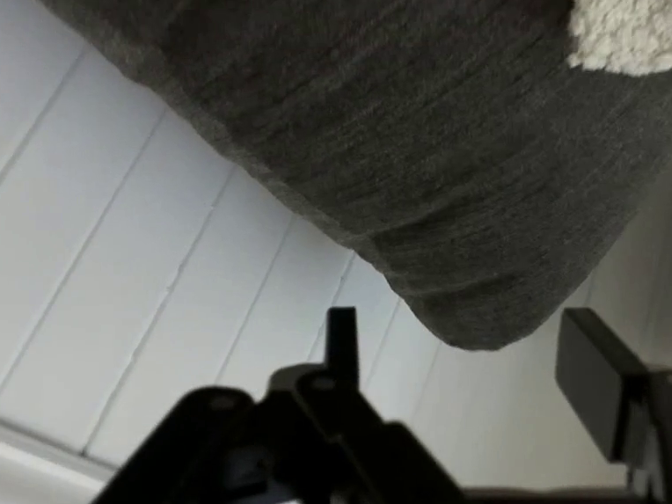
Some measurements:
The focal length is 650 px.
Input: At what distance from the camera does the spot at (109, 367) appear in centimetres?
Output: 58.1 centimetres.
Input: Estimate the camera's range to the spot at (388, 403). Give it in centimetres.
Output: 74.8 centimetres from the camera.
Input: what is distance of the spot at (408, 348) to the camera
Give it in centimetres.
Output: Roughly 76.6 centimetres.
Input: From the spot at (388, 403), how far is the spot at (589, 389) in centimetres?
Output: About 61.6 centimetres apart.
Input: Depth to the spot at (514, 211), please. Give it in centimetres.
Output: Close to 42.0 centimetres.
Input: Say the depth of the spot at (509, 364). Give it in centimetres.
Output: The spot at (509, 364) sits about 85.2 centimetres away.
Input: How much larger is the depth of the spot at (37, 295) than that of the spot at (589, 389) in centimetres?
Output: My estimate is 40.4 centimetres.
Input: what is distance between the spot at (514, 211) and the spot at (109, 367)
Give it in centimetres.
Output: My estimate is 38.1 centimetres.
